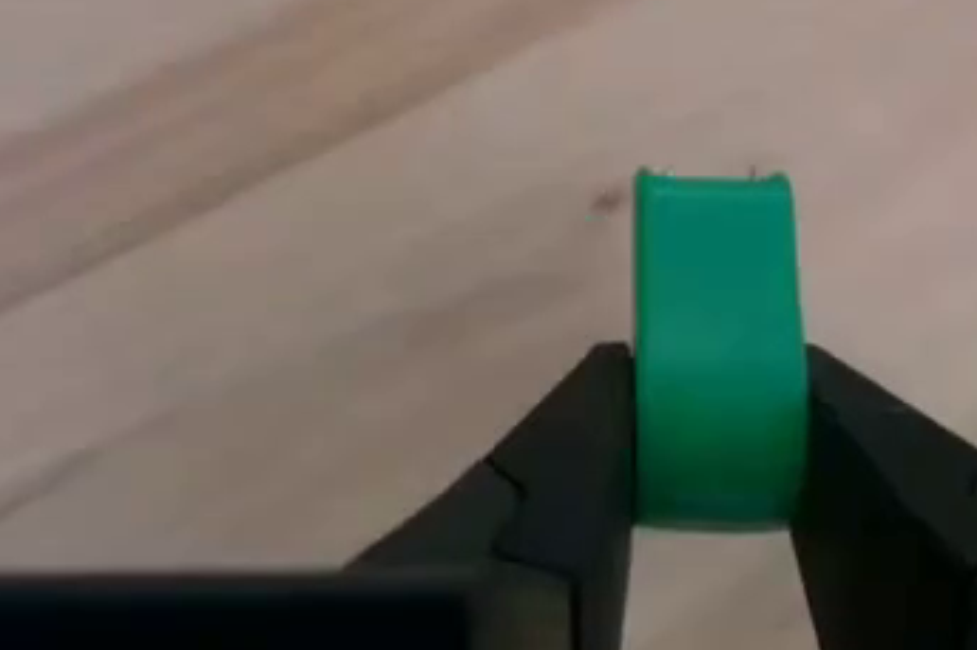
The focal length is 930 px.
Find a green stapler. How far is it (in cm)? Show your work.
Location: (714, 347)
Edges: (721, 177), (721, 529)
Span in the image = 529 - 177 = 352 px
True span ≈ 3.6 cm
Depth = focal length * true span / span in the image = 930 * 3.6 / 352 = 9.5 cm
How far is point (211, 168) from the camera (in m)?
0.144
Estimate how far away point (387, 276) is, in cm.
14.6
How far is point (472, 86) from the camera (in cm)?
15.2
